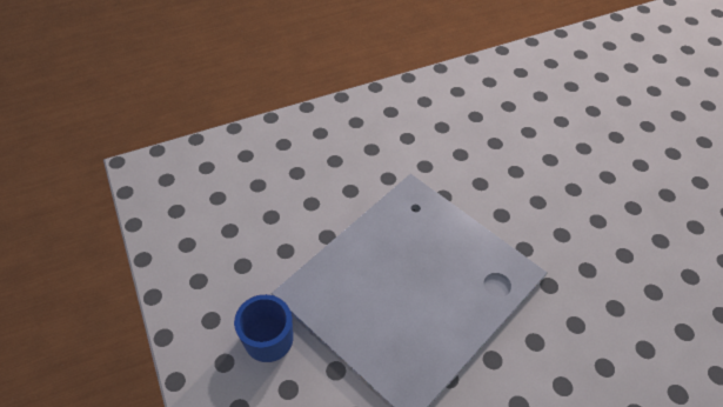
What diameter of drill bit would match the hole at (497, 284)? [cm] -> 2.3
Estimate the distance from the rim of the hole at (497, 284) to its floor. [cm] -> 0.5
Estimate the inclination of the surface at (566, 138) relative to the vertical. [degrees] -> 90
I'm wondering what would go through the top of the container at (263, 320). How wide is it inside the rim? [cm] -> 3.4
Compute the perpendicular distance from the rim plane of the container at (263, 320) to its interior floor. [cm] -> 3.2
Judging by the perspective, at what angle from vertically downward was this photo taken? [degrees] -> 36
